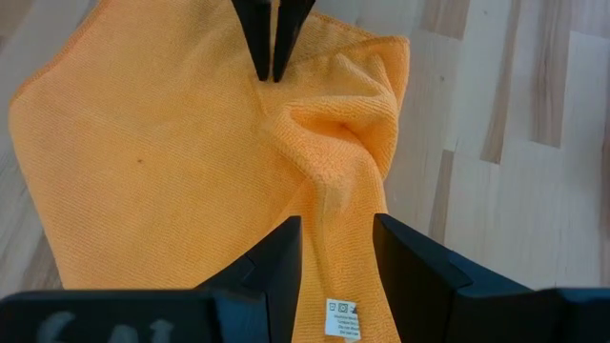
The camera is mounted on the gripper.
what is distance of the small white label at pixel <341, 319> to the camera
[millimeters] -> The depth is 194 millimeters.
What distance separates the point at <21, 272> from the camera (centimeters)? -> Its depth is about 20.3 centimeters.
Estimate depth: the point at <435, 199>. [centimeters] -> Its depth is about 22.2 centimeters.
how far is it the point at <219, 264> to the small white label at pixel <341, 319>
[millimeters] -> It's about 87 millimeters.
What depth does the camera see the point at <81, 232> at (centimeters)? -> Around 21.0 centimeters.
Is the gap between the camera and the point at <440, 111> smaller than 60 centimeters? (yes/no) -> Yes.
